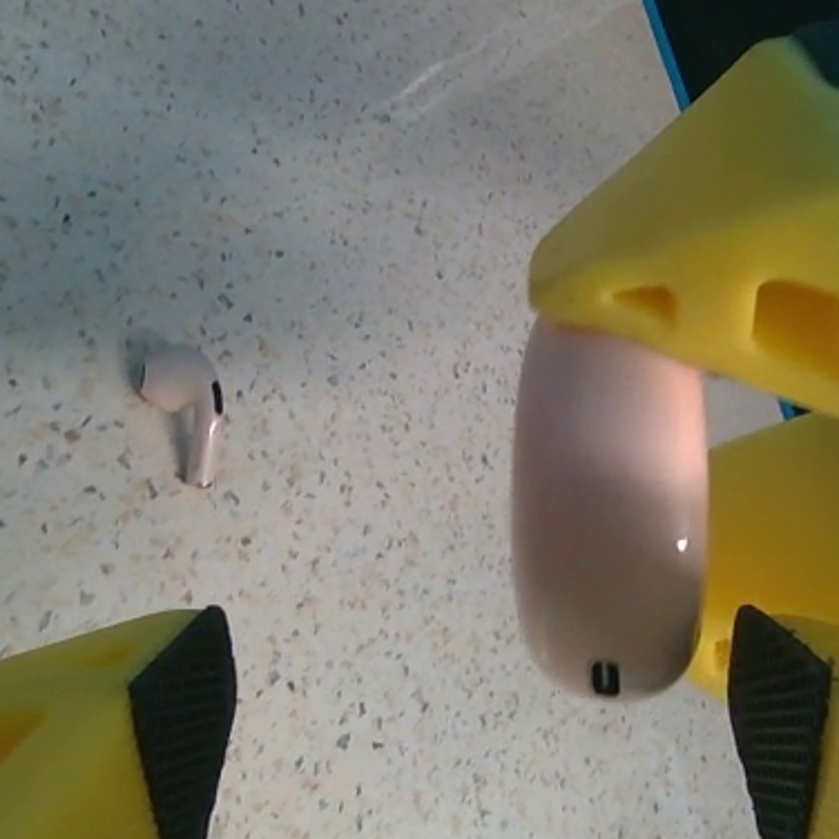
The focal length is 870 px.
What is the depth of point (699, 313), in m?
0.083
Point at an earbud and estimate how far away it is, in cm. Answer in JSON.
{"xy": [181, 375], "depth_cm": 19.4}
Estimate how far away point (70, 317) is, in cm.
18.7
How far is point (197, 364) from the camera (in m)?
0.196
